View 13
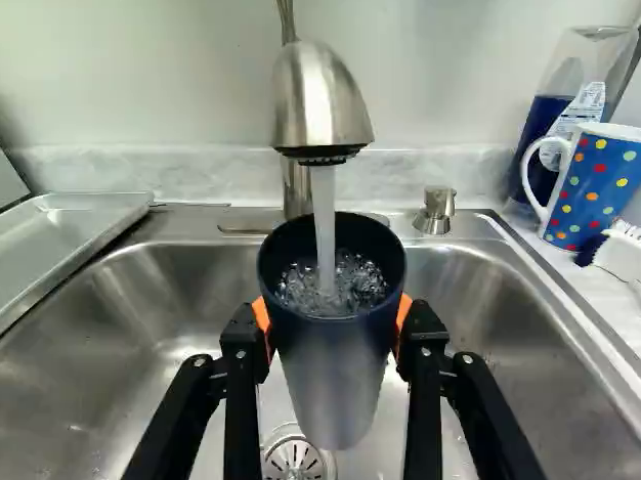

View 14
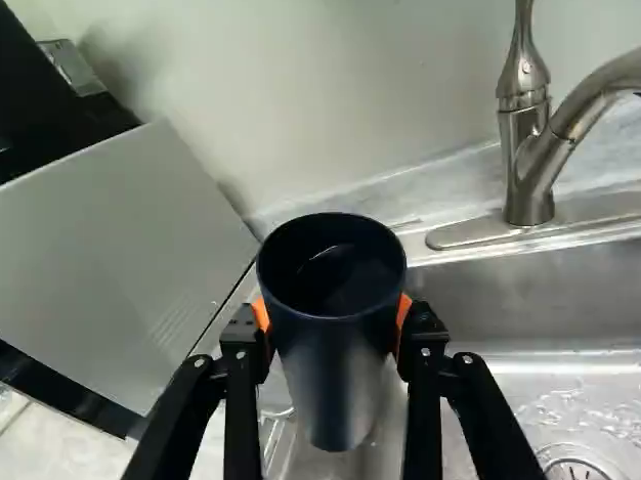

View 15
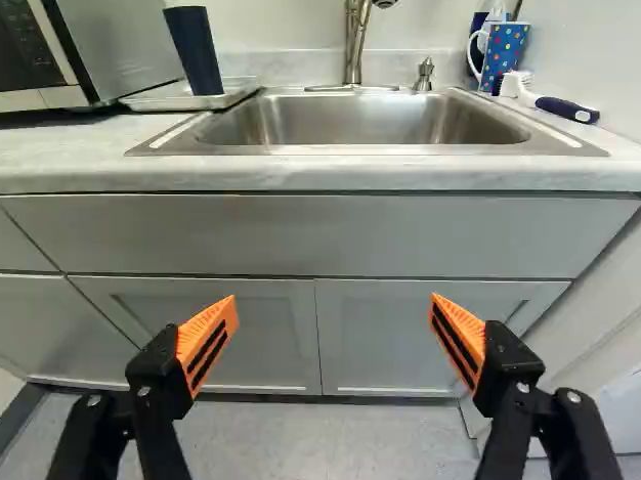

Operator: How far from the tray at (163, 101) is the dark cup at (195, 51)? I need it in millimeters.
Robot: 118 mm
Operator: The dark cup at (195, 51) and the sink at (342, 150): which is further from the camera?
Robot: The dark cup
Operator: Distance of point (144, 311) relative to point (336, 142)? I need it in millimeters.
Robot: 637 mm
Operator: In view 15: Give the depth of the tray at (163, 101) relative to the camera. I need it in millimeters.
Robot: 517 mm
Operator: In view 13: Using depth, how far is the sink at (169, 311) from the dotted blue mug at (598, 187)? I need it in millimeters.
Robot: 589 mm
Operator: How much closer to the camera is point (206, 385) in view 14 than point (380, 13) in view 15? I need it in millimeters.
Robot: 558 mm
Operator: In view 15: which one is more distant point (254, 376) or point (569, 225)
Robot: Point (254, 376)
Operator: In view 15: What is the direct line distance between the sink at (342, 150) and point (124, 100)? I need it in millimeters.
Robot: 500 mm
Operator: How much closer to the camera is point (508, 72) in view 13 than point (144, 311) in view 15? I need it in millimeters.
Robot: 189 mm
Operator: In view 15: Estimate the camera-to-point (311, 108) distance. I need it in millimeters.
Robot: 685 mm
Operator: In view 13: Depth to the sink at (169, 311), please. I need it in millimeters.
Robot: 393 mm
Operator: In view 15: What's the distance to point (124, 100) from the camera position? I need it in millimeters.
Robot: 516 mm
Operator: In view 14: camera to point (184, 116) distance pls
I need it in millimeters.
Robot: 490 mm
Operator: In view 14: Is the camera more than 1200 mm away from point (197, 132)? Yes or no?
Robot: No
